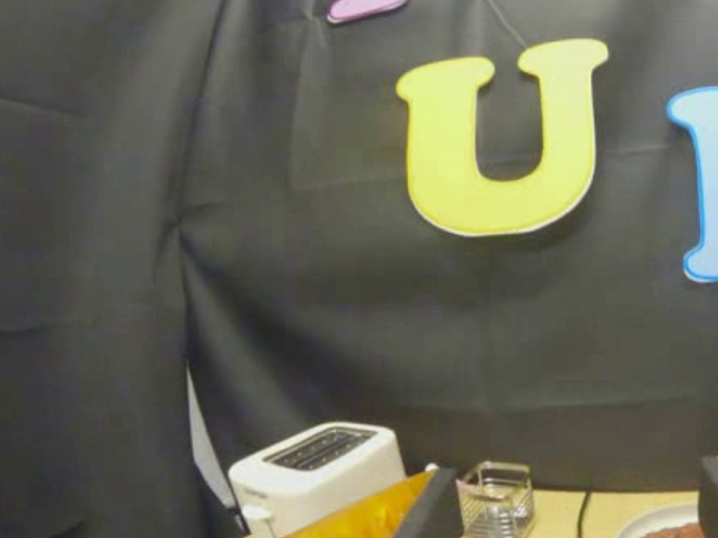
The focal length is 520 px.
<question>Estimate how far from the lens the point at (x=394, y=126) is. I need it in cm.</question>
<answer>83 cm</answer>
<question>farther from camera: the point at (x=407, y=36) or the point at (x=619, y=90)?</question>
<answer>the point at (x=407, y=36)</answer>
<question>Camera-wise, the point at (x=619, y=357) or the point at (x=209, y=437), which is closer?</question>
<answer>the point at (x=619, y=357)</answer>
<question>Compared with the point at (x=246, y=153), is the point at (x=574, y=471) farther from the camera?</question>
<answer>nope</answer>
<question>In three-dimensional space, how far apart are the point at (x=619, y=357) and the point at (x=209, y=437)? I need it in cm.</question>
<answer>88 cm</answer>
